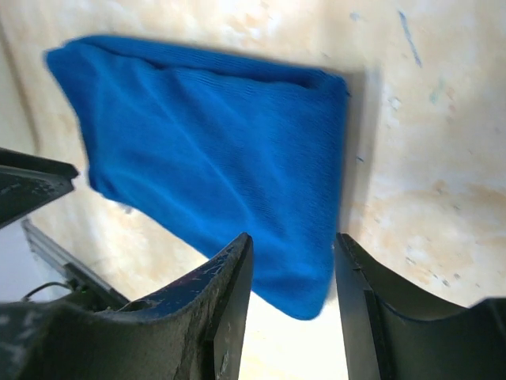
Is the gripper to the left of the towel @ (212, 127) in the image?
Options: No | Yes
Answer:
No
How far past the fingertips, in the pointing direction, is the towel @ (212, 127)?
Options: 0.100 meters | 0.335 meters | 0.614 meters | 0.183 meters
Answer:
0.100 meters
